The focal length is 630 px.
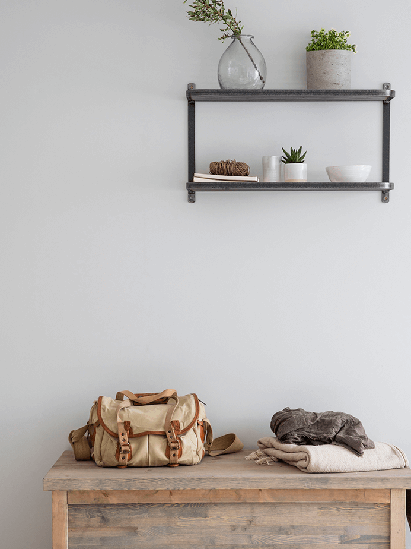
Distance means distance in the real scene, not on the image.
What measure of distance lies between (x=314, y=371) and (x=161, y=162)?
98cm

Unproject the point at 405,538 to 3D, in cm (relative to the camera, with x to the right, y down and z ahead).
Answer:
(73, 97, 227)

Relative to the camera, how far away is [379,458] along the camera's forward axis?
2.06m

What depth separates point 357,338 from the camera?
239 centimetres

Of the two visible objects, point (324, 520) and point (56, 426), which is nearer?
point (324, 520)

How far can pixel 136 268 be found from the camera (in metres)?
2.41

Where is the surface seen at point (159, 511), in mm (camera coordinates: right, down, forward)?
(-149, 760, 2020)

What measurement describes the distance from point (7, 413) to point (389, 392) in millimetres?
1455

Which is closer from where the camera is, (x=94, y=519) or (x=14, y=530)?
(x=94, y=519)

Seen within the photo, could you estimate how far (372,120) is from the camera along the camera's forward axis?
2383 millimetres

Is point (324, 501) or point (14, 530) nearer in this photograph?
point (324, 501)

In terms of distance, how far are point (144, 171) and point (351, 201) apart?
2.60ft

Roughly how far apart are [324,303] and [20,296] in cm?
116

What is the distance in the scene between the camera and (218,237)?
2.40 meters

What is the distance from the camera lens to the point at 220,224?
7.88ft

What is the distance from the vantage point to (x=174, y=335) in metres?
2.41

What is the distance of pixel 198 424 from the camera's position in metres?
2.15

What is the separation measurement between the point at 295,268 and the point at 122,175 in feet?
2.44

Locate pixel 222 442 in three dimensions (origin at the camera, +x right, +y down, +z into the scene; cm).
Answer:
(6, 61, 230)

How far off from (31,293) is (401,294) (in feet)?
4.61

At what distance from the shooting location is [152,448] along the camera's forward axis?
6.78 feet
